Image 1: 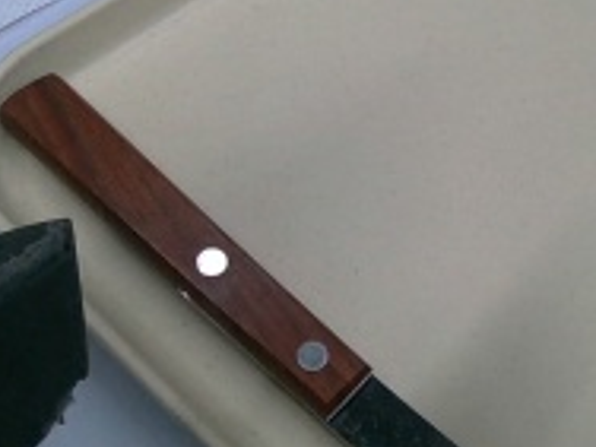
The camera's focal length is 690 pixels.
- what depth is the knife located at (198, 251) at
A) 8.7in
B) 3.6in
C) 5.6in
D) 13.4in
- C
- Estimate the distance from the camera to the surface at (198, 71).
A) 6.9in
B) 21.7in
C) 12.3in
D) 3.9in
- A
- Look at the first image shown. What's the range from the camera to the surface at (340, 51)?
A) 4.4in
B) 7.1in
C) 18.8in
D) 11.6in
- B
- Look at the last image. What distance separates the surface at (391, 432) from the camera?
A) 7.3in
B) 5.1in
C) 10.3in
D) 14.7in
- B
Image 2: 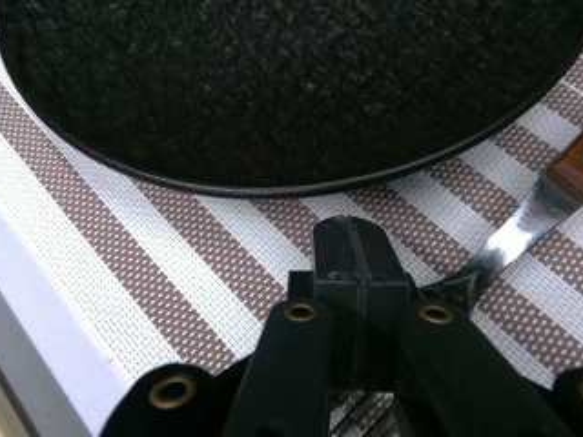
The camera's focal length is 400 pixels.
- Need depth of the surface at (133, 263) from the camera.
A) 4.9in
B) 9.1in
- A
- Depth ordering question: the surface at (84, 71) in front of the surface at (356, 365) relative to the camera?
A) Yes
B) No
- B
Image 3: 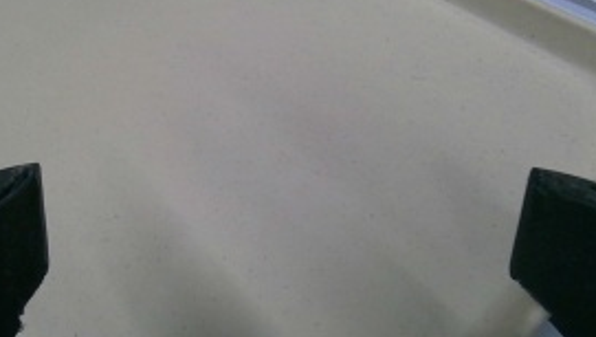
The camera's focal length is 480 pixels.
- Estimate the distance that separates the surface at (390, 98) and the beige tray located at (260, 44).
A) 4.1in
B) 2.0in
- B
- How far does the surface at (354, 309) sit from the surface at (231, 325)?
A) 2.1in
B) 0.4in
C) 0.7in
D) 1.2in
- D
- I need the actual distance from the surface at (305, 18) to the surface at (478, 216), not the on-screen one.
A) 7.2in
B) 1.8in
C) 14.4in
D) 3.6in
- D
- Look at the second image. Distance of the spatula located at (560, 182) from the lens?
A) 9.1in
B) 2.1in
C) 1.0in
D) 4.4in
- D
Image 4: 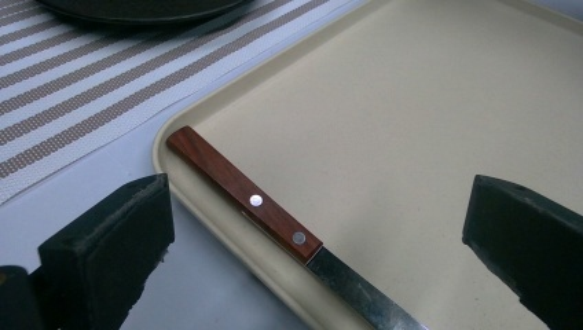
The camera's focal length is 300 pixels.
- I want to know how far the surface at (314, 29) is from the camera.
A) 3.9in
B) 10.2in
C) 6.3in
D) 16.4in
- B
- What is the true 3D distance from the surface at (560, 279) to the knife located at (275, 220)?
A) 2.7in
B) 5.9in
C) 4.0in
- C
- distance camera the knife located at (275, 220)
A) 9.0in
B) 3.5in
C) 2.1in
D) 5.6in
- D
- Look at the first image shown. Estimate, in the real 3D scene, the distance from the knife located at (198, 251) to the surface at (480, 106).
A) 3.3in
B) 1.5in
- A
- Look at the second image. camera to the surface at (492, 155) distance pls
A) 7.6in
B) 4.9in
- B
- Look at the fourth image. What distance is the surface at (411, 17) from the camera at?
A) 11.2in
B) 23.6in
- A
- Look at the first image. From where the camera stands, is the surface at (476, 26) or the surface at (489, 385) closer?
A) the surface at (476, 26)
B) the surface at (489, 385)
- B
